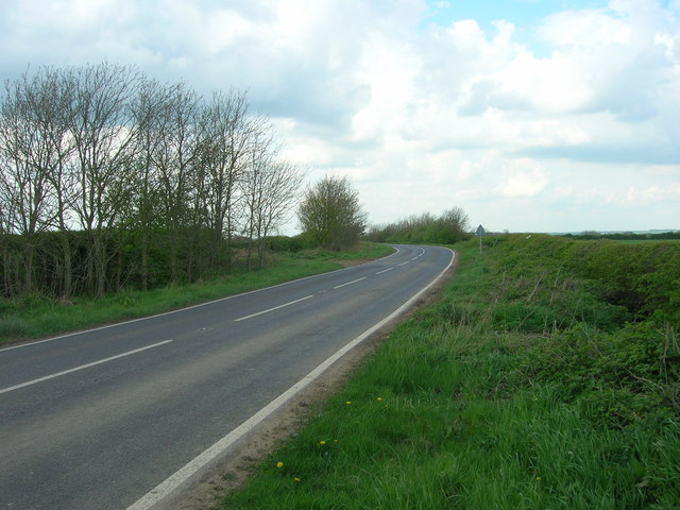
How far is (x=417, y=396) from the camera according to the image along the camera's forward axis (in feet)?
18.9

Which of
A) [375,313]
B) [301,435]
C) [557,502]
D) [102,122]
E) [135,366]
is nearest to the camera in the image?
[557,502]

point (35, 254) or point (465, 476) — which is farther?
point (35, 254)

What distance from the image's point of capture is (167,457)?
4414 mm

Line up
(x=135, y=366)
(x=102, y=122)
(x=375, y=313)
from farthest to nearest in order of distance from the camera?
(x=102, y=122), (x=375, y=313), (x=135, y=366)

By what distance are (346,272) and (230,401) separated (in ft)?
72.6

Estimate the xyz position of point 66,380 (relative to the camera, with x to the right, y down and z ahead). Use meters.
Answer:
(-3.83, 1.76, 6.96)

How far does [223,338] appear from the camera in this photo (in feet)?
32.4

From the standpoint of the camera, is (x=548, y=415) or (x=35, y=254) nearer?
(x=548, y=415)

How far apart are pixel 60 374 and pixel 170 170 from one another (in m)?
15.1

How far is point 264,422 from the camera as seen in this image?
5.21 m

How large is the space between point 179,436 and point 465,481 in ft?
9.32

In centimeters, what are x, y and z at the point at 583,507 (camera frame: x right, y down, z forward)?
(148, 153, 302)

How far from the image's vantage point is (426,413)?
5.01m

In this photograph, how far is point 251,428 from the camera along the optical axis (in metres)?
5.03

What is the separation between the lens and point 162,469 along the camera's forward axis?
4184mm

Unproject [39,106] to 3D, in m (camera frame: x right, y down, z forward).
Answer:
(-9.48, -4.68, 15.71)

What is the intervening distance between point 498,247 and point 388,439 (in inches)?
1475

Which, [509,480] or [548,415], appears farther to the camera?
[548,415]

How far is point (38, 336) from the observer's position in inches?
432

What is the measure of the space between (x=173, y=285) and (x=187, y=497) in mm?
17435

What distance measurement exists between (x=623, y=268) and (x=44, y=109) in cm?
1744

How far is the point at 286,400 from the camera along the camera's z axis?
592cm
